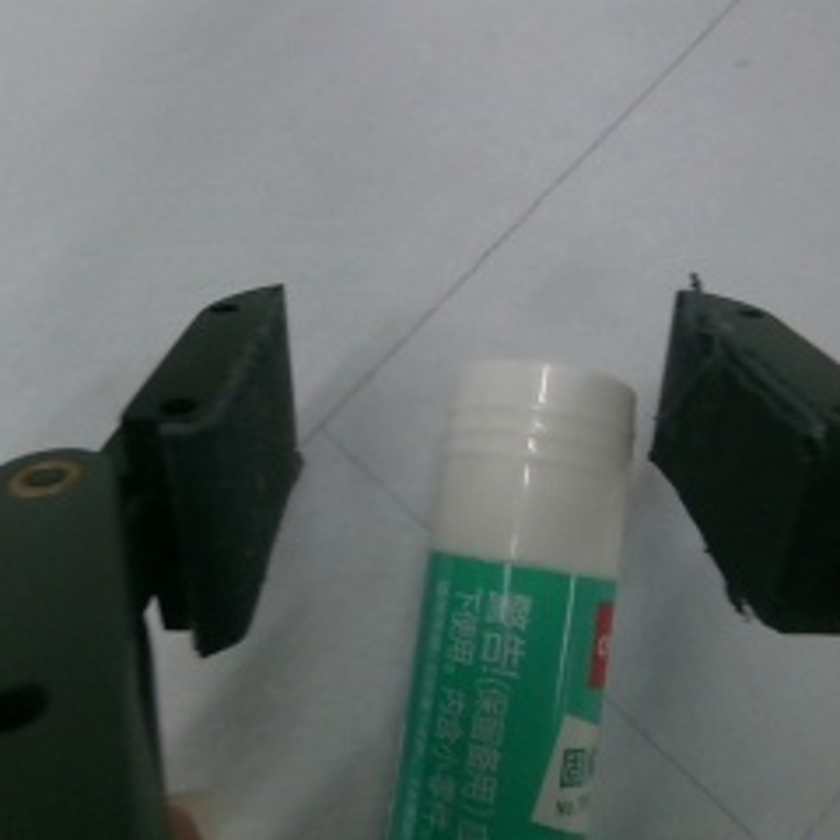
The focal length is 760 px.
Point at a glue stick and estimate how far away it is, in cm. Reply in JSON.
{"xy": [526, 593], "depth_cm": 9.1}
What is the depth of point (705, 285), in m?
0.122
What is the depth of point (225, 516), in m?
0.076
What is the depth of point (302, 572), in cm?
11.5
